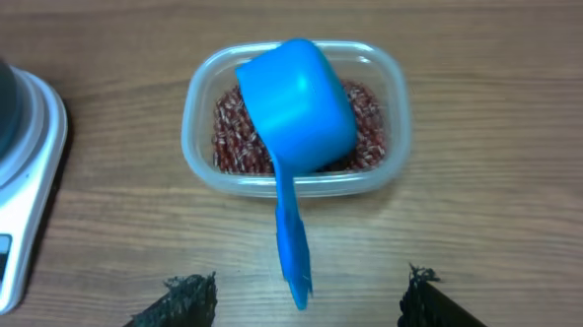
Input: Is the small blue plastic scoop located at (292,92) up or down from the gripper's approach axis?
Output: up
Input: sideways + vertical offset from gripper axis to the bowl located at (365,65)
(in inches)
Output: right: 1.5 inches, up: 1.8 inches
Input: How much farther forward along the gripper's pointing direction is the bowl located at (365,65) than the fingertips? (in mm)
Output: around 186 millimeters
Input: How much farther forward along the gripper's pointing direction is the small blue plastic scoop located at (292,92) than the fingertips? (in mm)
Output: around 115 millimeters
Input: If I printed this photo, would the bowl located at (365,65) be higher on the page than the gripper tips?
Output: yes
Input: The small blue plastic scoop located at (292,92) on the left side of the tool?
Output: yes
